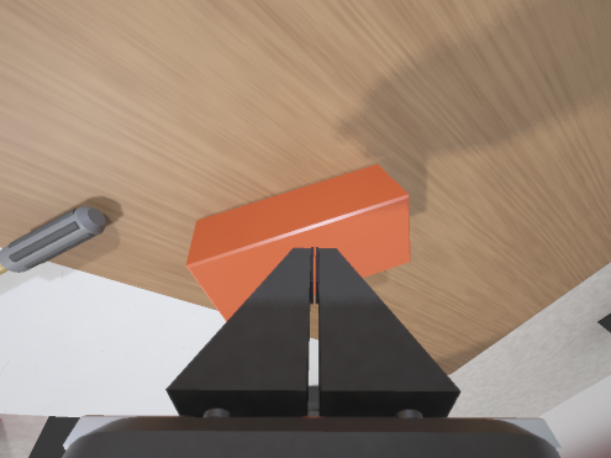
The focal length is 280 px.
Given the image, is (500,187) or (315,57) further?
(500,187)

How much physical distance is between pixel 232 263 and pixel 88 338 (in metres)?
0.160

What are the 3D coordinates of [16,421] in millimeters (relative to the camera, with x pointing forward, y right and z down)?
(1350, -1310, 870)

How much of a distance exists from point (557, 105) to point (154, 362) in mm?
368

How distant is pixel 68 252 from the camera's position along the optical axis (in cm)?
17.5

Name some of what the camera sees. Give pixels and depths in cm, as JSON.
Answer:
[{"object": "screwdriver", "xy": [27, 252], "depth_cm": 15.1}, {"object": "block", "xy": [301, 220], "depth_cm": 14.9}]

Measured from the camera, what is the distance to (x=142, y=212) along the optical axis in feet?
0.552

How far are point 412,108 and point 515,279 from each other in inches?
9.43

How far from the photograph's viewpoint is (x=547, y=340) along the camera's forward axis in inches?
80.63

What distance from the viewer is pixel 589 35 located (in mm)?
154

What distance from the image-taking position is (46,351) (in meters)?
0.219

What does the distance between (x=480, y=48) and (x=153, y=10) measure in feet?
0.543

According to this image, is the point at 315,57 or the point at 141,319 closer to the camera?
the point at 315,57

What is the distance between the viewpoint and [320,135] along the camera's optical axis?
0.525 ft

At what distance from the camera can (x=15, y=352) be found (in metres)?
0.214

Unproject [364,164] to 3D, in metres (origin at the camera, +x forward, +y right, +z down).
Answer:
(0.177, 0.039, -0.042)

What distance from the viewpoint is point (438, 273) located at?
10.10 inches
